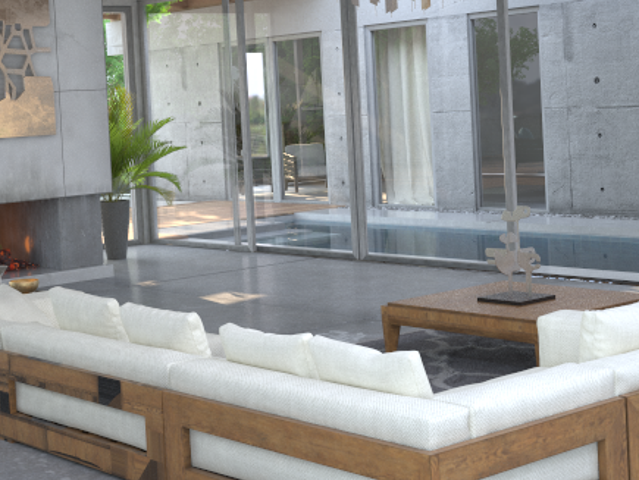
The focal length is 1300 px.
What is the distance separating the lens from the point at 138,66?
14402 mm

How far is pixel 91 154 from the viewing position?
457 inches

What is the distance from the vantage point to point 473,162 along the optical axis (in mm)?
11117

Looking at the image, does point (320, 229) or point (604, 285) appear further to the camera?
point (320, 229)

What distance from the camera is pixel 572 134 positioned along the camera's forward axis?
50.6ft

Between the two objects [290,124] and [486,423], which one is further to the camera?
[290,124]

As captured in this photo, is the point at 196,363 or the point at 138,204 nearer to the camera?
the point at 196,363

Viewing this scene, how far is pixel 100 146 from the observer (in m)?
11.7

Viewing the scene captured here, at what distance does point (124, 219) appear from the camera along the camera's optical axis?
13108 millimetres

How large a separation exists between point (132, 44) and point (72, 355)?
9.25 meters

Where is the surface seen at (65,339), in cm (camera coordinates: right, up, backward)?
(-111, -44, -565)

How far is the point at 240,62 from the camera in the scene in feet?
43.0

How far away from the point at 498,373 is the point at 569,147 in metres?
8.82

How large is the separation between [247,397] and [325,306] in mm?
4948

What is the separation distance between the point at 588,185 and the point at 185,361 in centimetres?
1097

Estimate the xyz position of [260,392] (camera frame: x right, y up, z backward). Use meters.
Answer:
(-0.21, -0.53, -4.63)

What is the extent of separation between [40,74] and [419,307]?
5.30 meters

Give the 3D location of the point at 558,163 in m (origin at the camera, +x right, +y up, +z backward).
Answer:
(2.80, 0.91, -15.60)

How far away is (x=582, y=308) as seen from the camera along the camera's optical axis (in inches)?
273

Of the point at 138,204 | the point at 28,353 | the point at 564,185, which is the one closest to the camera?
the point at 28,353

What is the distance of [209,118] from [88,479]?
8.54 meters

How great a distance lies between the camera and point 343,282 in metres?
10.8

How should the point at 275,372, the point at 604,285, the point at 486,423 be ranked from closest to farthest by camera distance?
the point at 486,423 → the point at 275,372 → the point at 604,285
